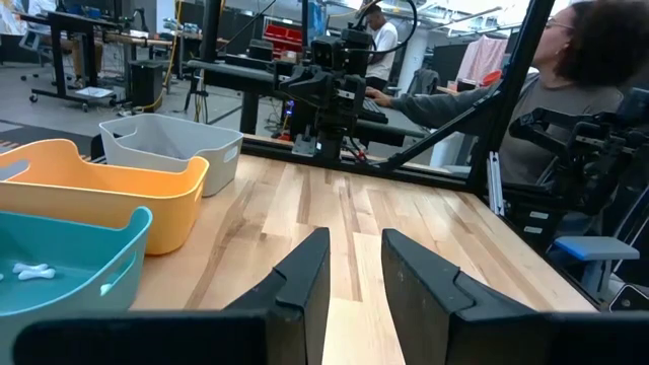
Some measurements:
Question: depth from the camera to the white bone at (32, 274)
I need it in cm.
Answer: 29.5

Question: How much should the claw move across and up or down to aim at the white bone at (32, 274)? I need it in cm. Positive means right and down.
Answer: [-27.8, +12.1]

